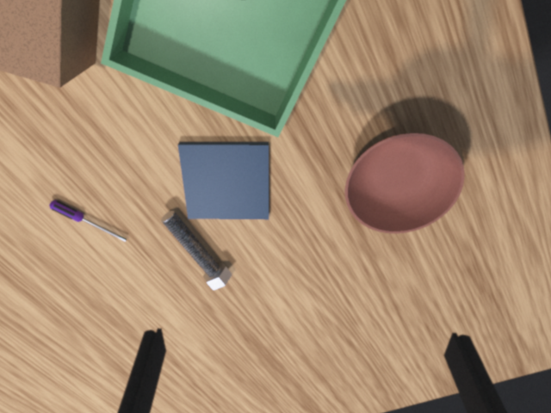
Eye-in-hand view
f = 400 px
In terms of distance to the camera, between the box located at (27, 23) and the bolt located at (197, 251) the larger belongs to the bolt.
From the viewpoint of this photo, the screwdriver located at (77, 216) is 47.9 cm away.
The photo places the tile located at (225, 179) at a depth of 45.2 cm.
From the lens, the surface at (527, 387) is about 191.6 cm away.
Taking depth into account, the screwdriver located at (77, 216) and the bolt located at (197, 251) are 14.9 cm apart.
